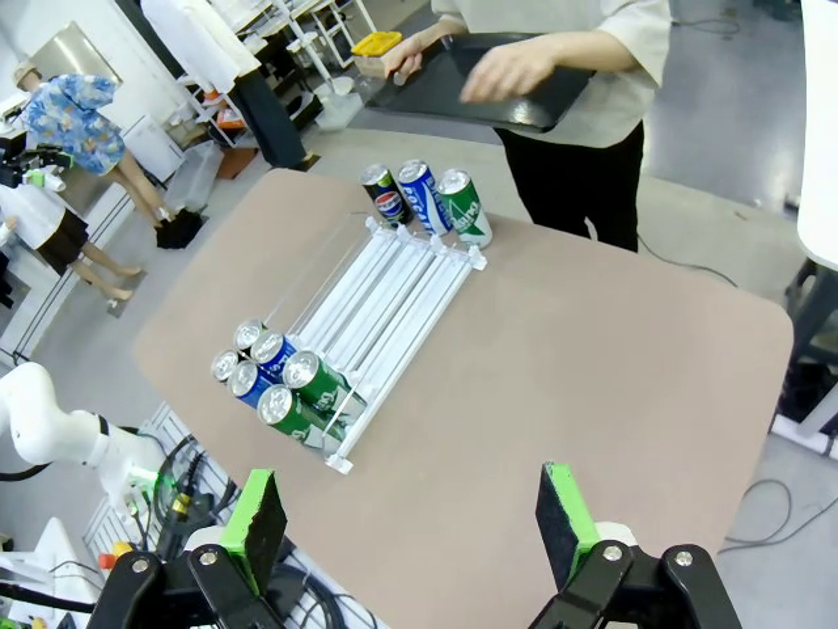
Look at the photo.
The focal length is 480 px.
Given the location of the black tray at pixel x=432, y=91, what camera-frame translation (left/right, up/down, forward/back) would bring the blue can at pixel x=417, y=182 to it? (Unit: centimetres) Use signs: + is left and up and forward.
-2.7, +20.5, +8.7

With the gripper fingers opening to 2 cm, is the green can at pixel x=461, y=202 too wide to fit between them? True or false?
true

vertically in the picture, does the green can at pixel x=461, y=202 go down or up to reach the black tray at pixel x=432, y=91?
up

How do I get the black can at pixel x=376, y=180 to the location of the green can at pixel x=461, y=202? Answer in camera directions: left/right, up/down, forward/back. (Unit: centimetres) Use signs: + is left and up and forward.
-13.0, -6.2, -8.9

